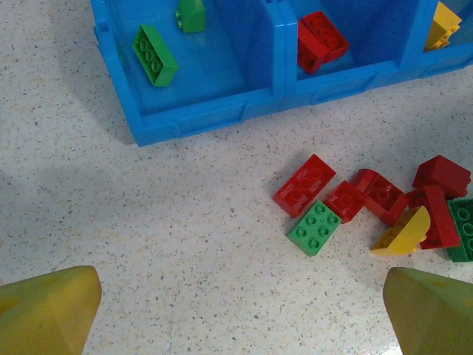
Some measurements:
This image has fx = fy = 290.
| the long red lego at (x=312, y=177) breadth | 31 mm |
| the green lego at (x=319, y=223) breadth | 31 mm |
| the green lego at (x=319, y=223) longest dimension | 49 mm |
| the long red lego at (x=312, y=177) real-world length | 67 mm |
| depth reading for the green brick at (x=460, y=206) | 317 mm |
